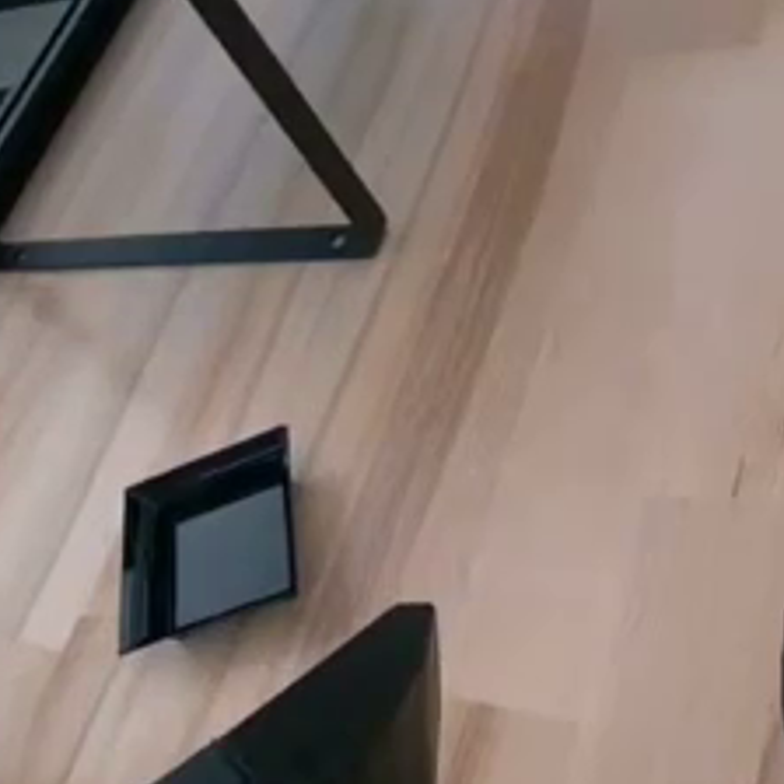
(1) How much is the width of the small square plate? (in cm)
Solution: ~5.7 centimeters
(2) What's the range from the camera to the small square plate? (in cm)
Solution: ~36.2 centimeters
